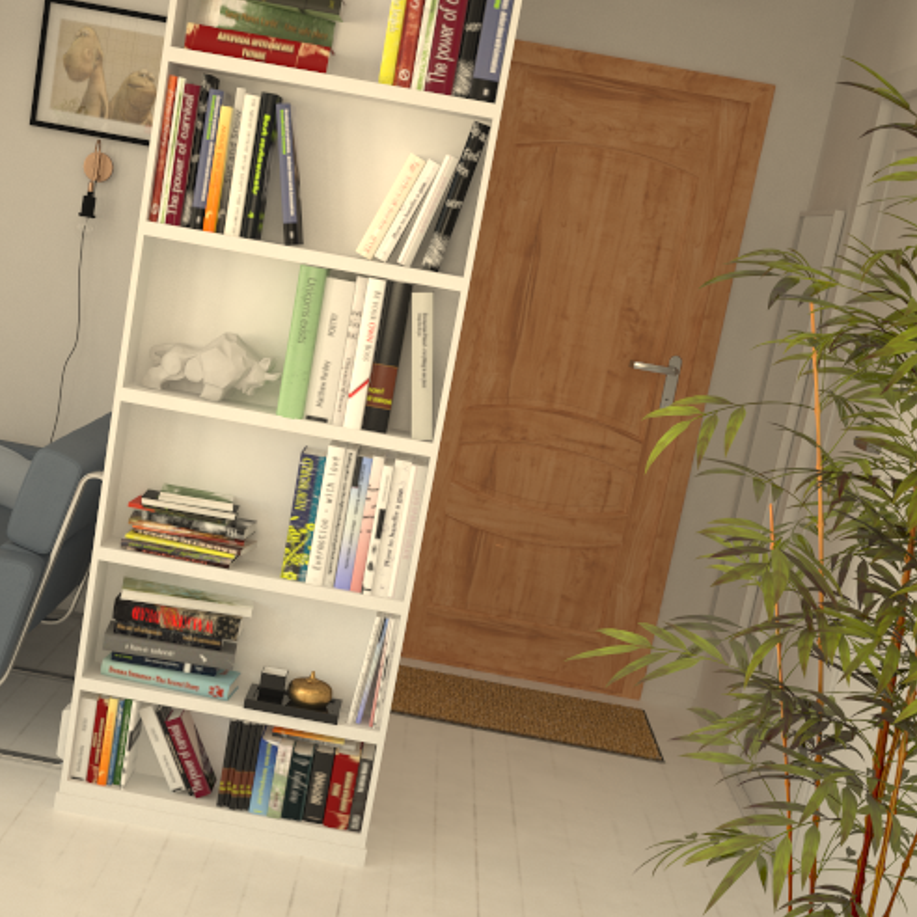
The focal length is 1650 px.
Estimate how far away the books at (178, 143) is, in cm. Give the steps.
Endpoints: (190, 83), (169, 223)
Actual span ≈ 30.6 cm
Span in pixels = √((190 − 169)² + (223 − 83)²) = 142 px
Depth = focal length × actual span ÷ span in pixels = 1650 × 30.6 ÷ 142 = 355.6 cm
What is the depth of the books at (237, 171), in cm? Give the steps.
Endpoints: (249, 93), (230, 235)
Actual span ≈ 30.9 cm
Span in pixels = √((249 − 230)² + (235 − 93)²) = 143 px
Depth = focal length × actual span ÷ span in pixels = 1650 × 30.9 ÷ 143 = 356.5 cm
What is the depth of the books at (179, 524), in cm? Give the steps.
Endpoints: (129, 522), (243, 537)
Actual span ≈ 25.8 cm
Span in pixels = √((243 − 129)² + (537 − 522)²) = 115 px
Depth = focal length × actual span ÷ span in pixels = 1650 × 25.8 ÷ 115 = 370.2 cm
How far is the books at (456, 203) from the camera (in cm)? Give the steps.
Endpoints: (484, 122), (427, 270)
Actual span ≈ 33.9 cm
Span in pixels = √((484 − 427)² + (270 − 122)²) = 159 px
Depth = focal length × actual span ÷ span in pixels = 1650 × 33.9 ÷ 159 = 351.8 cm
